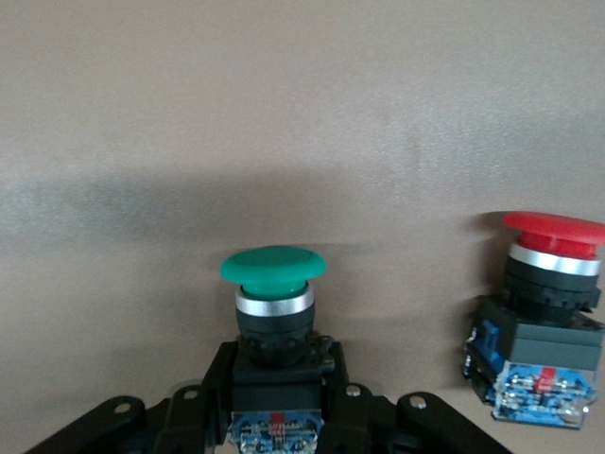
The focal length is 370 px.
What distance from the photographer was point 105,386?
0.163 meters

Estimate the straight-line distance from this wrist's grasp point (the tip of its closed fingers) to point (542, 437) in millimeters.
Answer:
125

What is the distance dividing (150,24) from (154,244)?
3.46 inches

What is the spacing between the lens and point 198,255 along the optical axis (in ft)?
0.507

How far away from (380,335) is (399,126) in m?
0.089

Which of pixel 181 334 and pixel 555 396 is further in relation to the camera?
pixel 181 334

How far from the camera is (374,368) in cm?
16.1

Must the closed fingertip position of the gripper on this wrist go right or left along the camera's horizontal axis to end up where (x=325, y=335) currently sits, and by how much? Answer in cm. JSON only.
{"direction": "right", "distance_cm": 2.0}

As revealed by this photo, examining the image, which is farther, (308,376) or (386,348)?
(386,348)

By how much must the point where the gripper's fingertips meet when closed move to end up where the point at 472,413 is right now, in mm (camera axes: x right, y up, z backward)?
(87, -24, 0)

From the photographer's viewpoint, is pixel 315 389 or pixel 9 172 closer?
pixel 315 389

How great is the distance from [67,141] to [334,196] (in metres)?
0.111

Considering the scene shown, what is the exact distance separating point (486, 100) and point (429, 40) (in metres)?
0.033

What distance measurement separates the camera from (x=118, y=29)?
143 millimetres

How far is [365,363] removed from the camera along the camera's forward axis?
0.528ft

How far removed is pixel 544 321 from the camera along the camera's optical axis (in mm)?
133

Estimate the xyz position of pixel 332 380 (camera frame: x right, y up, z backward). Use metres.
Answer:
(0.010, -0.053, -0.127)

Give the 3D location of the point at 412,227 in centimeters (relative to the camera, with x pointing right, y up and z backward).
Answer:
(4.5, 0.0, -15.3)

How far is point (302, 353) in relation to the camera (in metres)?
0.133

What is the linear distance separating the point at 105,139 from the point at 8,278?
7.5cm

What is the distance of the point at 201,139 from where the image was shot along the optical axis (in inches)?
5.84

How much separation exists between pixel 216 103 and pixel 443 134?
93mm

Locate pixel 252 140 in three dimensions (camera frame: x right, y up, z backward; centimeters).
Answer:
(-2.1, 3.6, -14.8)

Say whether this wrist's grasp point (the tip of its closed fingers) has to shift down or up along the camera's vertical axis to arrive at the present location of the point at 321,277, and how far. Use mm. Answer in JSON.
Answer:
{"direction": "up", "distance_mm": 39}

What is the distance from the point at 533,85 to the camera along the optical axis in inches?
5.71
